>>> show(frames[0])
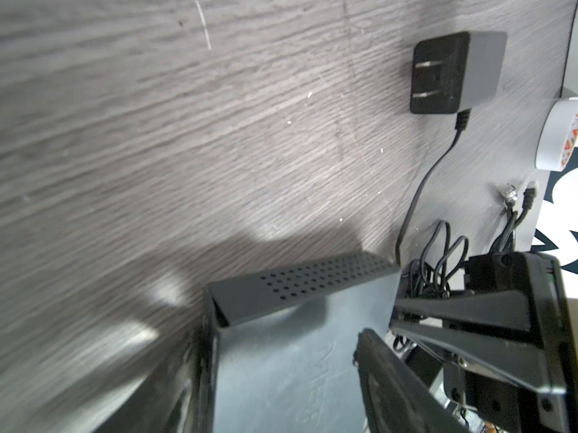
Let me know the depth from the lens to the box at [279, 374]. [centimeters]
It's roughly 9.5 cm from the lens.
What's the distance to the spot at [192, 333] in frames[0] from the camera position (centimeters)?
About 8.9 cm from the camera.
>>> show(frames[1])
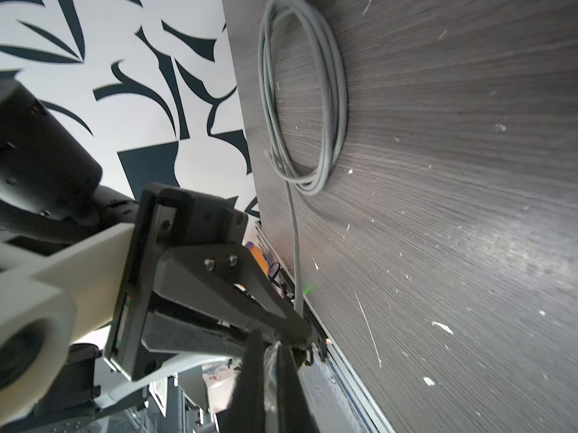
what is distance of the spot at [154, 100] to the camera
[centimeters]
53.8 cm or so.
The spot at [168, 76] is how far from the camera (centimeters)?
Depth: 53.4 cm.
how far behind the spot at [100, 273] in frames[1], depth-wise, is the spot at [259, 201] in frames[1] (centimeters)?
50.4 cm.
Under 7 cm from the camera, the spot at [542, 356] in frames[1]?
No
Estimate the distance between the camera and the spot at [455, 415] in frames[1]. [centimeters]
Roughly 18.2 cm.
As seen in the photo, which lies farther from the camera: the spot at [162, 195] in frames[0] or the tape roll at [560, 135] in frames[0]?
The farther one is the tape roll at [560, 135] in frames[0].
